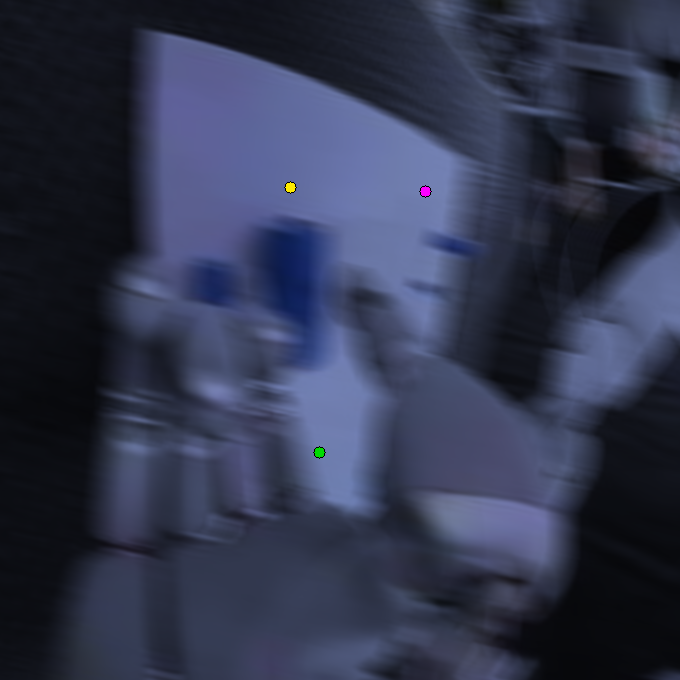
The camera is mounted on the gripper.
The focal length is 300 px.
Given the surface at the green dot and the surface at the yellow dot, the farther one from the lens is the surface at the green dot.
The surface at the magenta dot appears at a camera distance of 27.5 cm.
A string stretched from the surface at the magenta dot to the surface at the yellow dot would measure 17.1 cm.
